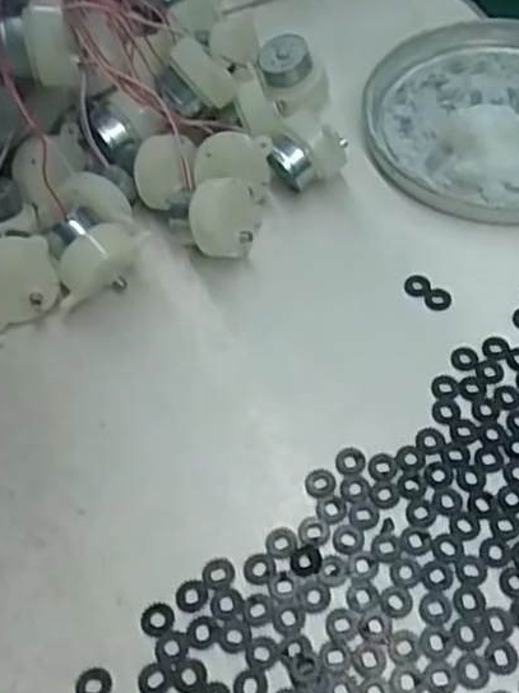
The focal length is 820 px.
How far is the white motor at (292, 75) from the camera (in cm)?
39.6
